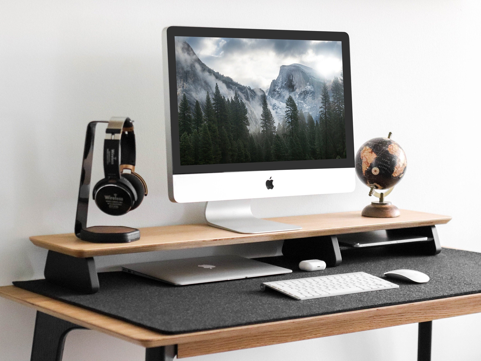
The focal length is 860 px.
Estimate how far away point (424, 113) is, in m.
2.17
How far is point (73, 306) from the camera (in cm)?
151.6
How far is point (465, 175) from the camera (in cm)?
224.5
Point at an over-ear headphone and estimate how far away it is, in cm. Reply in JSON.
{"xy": [114, 165], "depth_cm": 155.5}
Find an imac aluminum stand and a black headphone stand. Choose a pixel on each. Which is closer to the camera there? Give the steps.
Imac aluminum stand: pixel (241, 217), depth ≈ 181.9 cm
Black headphone stand: pixel (83, 203), depth ≈ 164.1 cm
Depths: 164.1 < 181.9
Closer: black headphone stand
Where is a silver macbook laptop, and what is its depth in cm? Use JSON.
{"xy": [203, 270], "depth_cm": 171.4}
